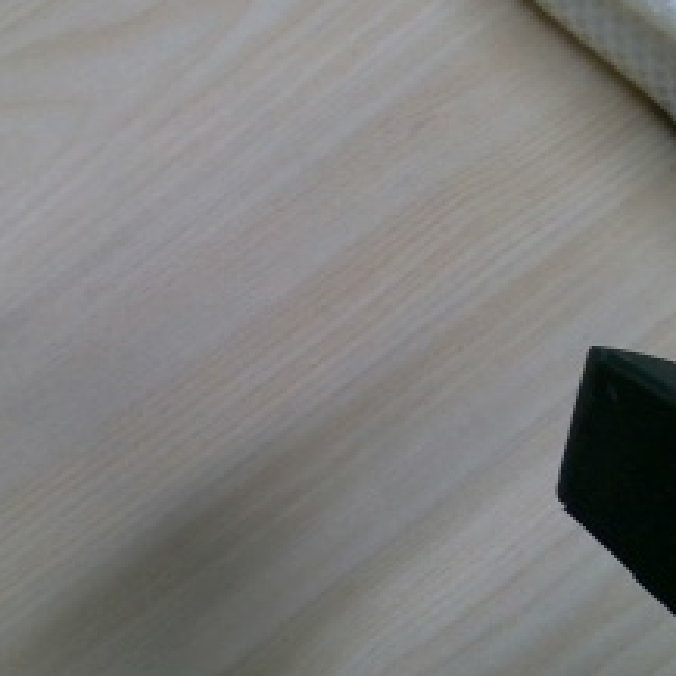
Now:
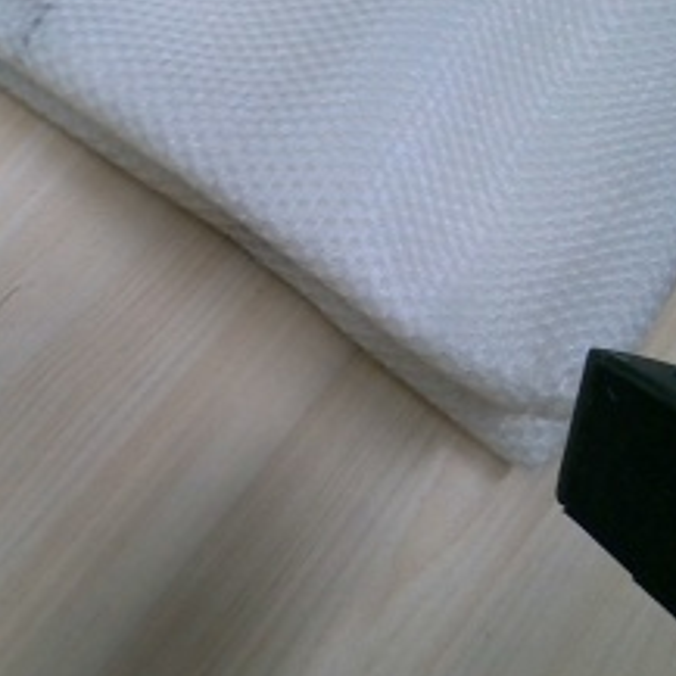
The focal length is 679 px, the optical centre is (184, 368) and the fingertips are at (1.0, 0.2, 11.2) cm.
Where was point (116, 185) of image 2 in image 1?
[546, 39]
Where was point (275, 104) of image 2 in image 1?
out of view
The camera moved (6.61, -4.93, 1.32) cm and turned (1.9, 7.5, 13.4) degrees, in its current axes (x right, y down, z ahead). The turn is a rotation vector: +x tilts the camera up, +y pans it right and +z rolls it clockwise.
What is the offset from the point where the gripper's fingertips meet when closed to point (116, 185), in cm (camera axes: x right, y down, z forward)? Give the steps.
Match in image 1: (546, 39)
Lens distortion: small
With the camera's turn undone = (546, 39) rotated by (-1.9, -7.5, -13.4) degrees = (359, 22)
Parallax in x = 359 − 116 = 243 px
Pixels from centre = 359 − 184 = 175 px
Depth = (focal length × move right − pixels from centre × move ahead) / parallax = (679 × 6.61 − 175 × 1.32) / 243 = (4488.19 − 231) / 243 = 4257.19 / 243 = 17.5 cm
Right of the camera = (x − centre x) × depth / focal length = (116 − 184) × 17.5 / 679 = -1.8 cm
Down from the camera = (y − centre y) × depth / focal length = (185 − 368) × 17.5 / 679 = -4.7 cm
From the fingertips = (right, down, depth) − fingertips = (-1.8, -4.7, 17.5) − (1.0, 0.2, 11.2) = (-2.8, -4.9, 6.3) cm
Between the fingers? no
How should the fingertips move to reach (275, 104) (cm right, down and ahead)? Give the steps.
Match in image 1: out of view, so can't triangulate
Estimated depth ≈ 16.4 cm
Right of the camera = (x − centre x) × depth / focal length = (275 − 184) × 16.4 / 679 = 2.2 cm
Down from the camera = (y − centre y) × depth / focal length = (104 − 368) × 16.4 / 679 = -6.4 cm
From the fingertips = (right, down, depth) − fingertips = (2.2, -6.4, 16.4) − (1.0, 0.2, 11.2) = (1.2, -6.6, 5.2) cm
Between the fingers? no
